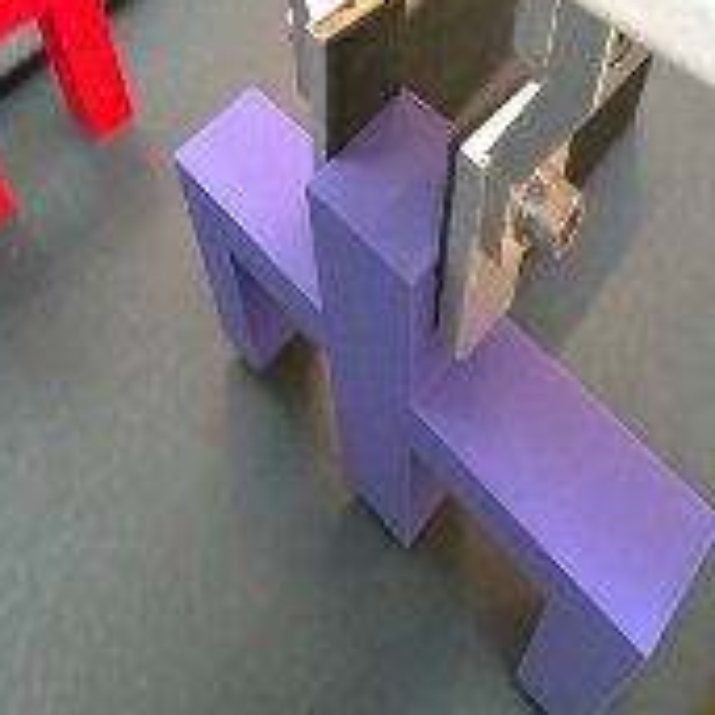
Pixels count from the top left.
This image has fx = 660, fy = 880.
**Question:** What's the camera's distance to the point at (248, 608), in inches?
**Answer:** 8.2 in

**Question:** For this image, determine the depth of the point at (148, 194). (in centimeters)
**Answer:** 28.8 cm

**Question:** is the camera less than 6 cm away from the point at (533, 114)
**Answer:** No

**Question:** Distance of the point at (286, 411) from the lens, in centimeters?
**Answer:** 23.9 cm

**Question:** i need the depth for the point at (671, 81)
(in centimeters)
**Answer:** 31.1 cm

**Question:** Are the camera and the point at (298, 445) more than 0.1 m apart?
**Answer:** Yes

